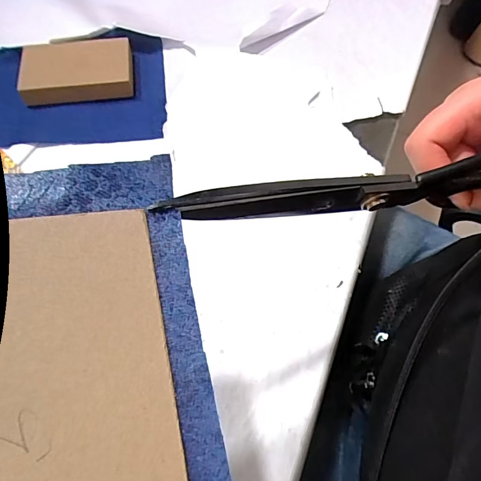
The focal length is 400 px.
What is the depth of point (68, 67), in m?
0.391
